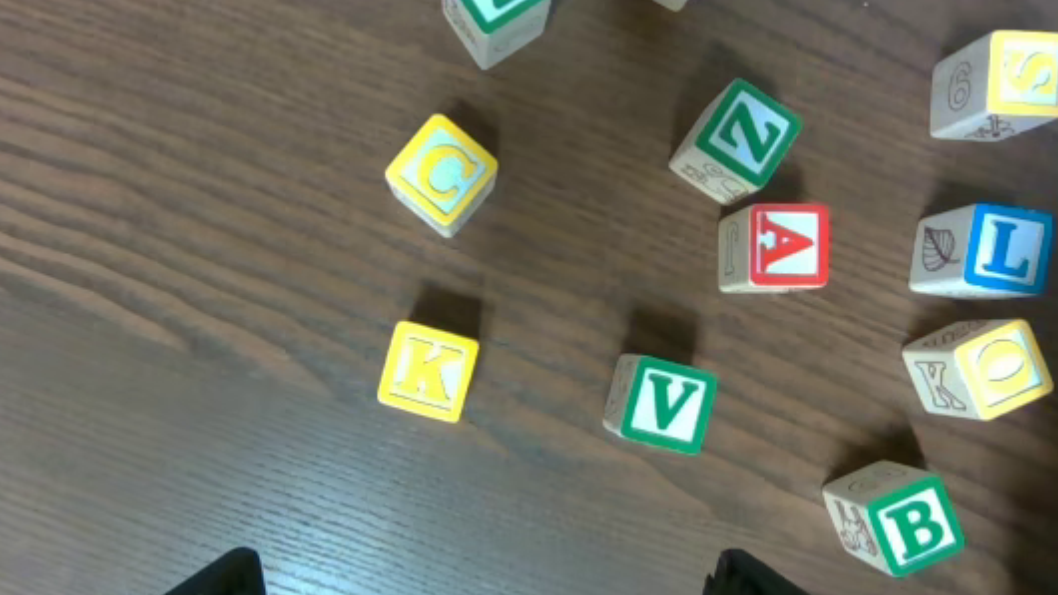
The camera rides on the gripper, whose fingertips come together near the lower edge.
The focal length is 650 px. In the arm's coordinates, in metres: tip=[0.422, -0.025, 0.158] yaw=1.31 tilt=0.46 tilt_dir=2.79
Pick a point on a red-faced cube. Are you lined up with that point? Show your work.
Red-faced cube: at (777, 236)
Going straight down, the gripper lands at: (458, 445)
Offset right in the picture ≈ 0.111 m
Offset up in the picture ≈ 0.079 m
Picture right, in the arm's axes = (cos(yaw), sin(yaw)) = (cos(1.31), sin(1.31)) = (0.258, 0.966)
Picture up, in the arm's axes = (-sin(yaw), cos(yaw)) = (-0.966, 0.258)
Move = offset right × picture right + offset up × picture up = 0.111 × (0.258, 0.966) + 0.079 × (-0.966, 0.258) = (-0.048, 0.128) m
Target = tip + move = (0.422, -0.025) + (-0.048, 0.128) = (0.374, 0.103) m
Distance to move = √((-0.048)² + 0.128²) = 0.137 m
Lined up (within 0.02 m)? 0.137 ≥ 0.02, so no
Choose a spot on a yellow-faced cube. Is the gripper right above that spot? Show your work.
Yellow-faced cube: at (430, 360)
Going straight down, the gripper lands at: (458, 445)
Offset right in the picture ≈ -0.011 m
Offset up in the picture ≈ 0.033 m
Picture right, in the arm's axes = (cos(yaw), sin(yaw)) = (cos(1.31), sin(1.31)) = (0.258, 0.966)
Picture up, in the arm's axes = (-sin(yaw), cos(yaw)) = (-0.966, 0.258)
Move = offset right × picture right + offset up × picture up = -0.011 × (0.258, 0.966) + 0.033 × (-0.966, 0.258) = (-0.035, -0.002) m
Target = tip + move = (0.422, -0.025) + (-0.035, -0.002) = (0.387, -0.027) m
Distance to move = √((-0.035)² + (-0.002)²) = 0.035 m
Lined up (within 0.02 m)? 0.035 ≥ 0.02, so no
